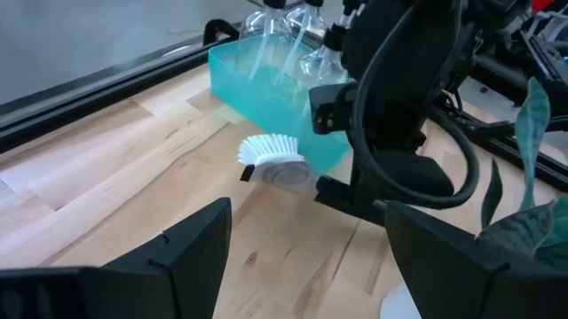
How far to the left or right of where the gripper is pointing is the teal bin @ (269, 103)? Answer in centimetres. No need to be exact.
About 4 centimetres to the left.
Compute the depth of the teal bin in camera coordinates. Answer in centimetres. No need to be exact.
Roughly 43 centimetres.
